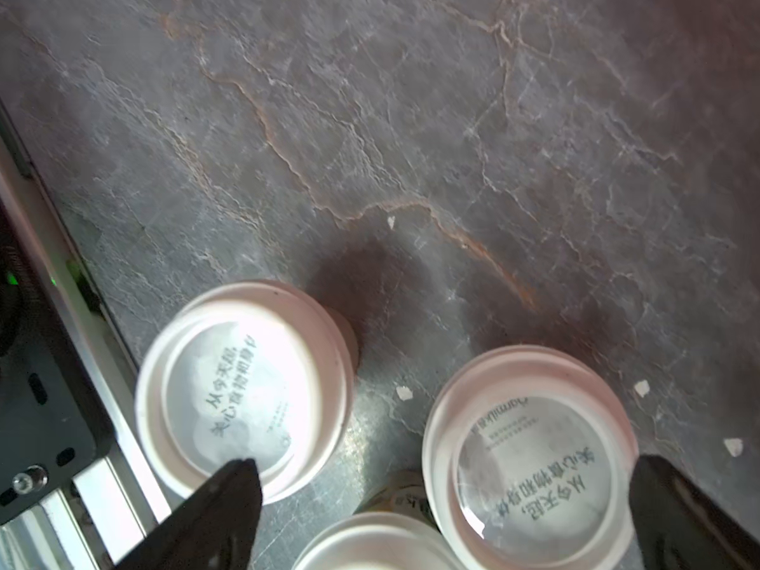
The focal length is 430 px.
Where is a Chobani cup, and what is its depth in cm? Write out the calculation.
Location: (245, 377)
Opposite edges: (138, 381), (351, 398)
Size in pixels = √((351 - 138)² + (398 - 381)²) = 214 px
Actual size ≈ 7.0 cm
Depth = focal length · actual size / size in pixels = 430 · 7.0 / 214 = 14.1 cm
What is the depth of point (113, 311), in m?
0.23
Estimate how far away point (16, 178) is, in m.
0.24
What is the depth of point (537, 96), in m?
0.22
